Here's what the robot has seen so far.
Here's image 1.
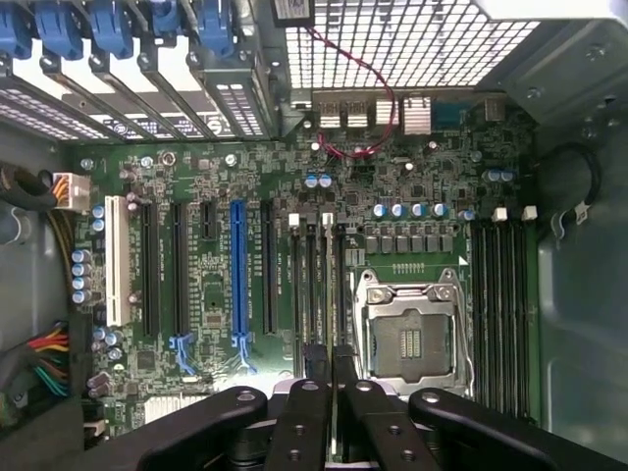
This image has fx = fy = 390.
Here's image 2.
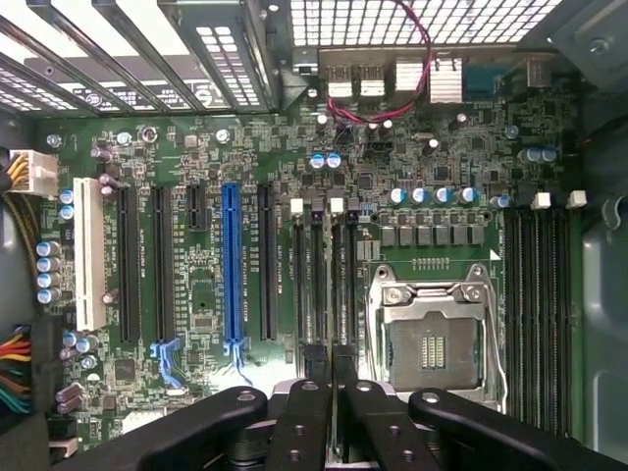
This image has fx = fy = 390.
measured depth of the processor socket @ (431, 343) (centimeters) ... 22.7
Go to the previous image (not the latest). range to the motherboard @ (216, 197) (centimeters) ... 26.9
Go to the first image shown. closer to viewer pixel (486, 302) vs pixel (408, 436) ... pixel (408, 436)
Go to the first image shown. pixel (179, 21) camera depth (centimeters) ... 15.2
